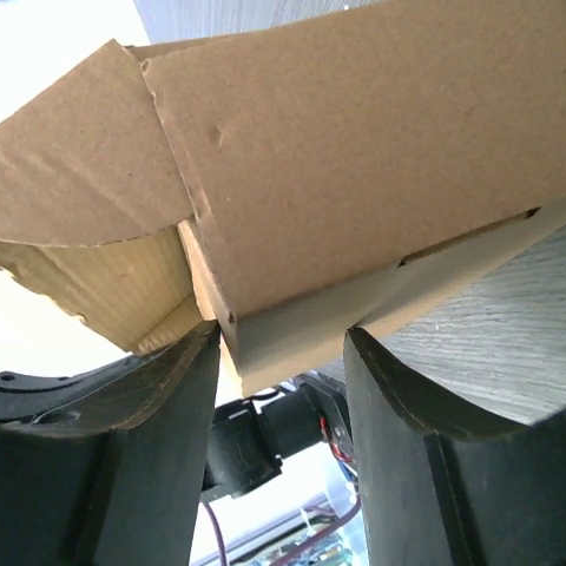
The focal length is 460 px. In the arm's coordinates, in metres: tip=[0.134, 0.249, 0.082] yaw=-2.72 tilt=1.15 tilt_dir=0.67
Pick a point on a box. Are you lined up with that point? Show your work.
Box: at (294, 183)
Going straight down, the gripper lands at: (468, 258)
Gap right in the image ≈ 0.000 m
Gap up in the image ≈ 0.075 m
Image right, in the arm's axes = (cos(yaw), sin(yaw)) = (cos(-2.72), sin(-2.72)) = (-0.912, -0.409)
Image up, in the arm's axes = (-sin(yaw), cos(yaw)) = (0.409, -0.912)
Move = gap right × image right + gap up × image up = 0.000 × (-0.912, -0.409) + 0.075 × (0.409, -0.912) = (0.031, -0.068) m
Target = tip + move = (0.134, 0.249) + (0.031, -0.068) = (0.165, 0.181) m
Length of the move = √(0.031² + (-0.068)²) = 0.075 m
Lined up (within 0.02 m)? 0.075 ≥ 0.02, so no
